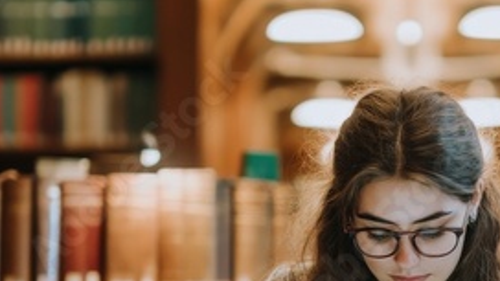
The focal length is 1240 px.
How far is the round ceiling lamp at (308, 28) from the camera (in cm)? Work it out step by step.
Endpoints: (265, 27), (363, 26)
Real span ≈ 39.2 cm
Apparent span = √((363 - 265)² + (27 - 26)²) = 98 px
Distance from the camera = focal length · real span / apparent span = 1240 · 39.2 / 98 = 496.0 cm
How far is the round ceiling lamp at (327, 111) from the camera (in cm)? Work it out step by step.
Endpoints: (290, 112), (350, 114)
Real span ≈ 31.5 cm
Apparent span = √((350 - 290)² + (114 - 112)²) = 60 px
Distance from the camera = focal length · real span / apparent span = 1240 · 31.5 / 60 = 651.0 cm
